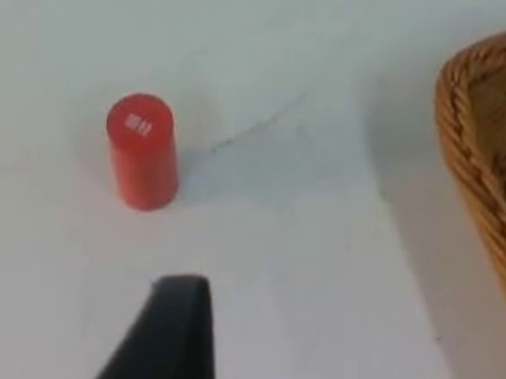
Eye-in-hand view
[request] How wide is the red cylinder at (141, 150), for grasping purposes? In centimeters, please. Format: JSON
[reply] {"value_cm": 2.9}
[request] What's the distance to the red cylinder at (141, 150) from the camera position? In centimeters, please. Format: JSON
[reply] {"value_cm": 45.3}
